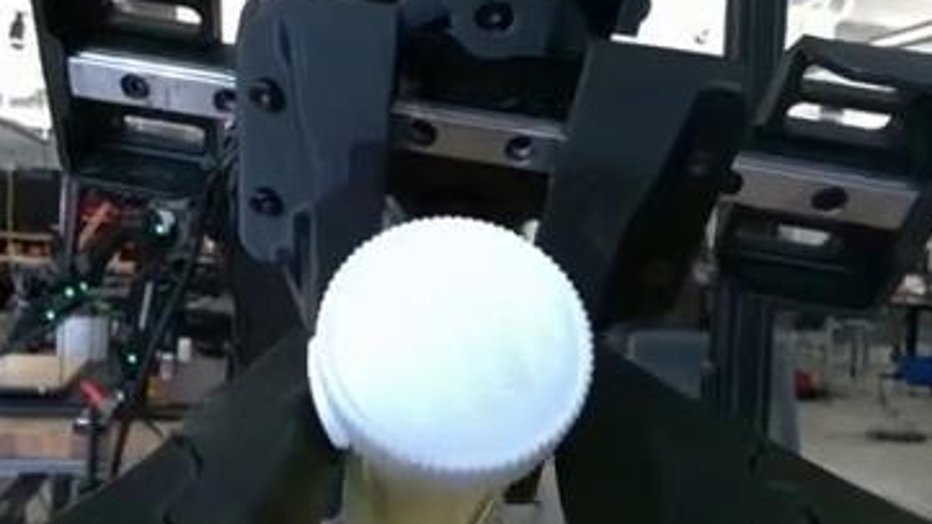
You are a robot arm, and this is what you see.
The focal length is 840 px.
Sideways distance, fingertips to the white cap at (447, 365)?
0.3 centimetres to the left.

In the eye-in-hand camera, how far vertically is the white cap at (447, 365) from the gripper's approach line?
1.4 centimetres up.

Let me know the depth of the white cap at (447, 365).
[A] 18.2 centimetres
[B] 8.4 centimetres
[B] 8.4 centimetres

